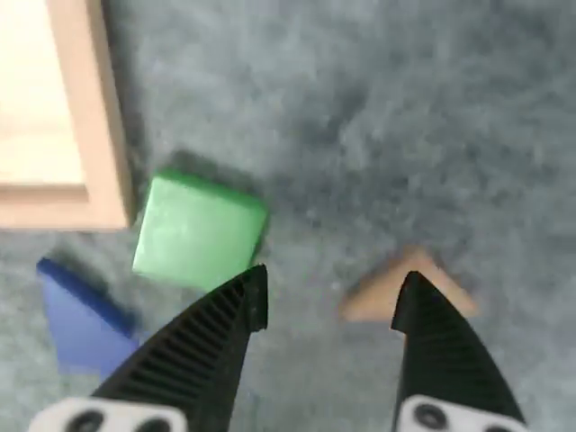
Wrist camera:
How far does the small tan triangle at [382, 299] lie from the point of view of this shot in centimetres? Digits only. 14.0
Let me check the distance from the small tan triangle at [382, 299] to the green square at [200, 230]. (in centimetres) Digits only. 6.5
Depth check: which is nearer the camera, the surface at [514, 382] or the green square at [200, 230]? green square at [200, 230]
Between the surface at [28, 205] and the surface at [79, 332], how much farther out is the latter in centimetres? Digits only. 2.2
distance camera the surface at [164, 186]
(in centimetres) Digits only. 12.0
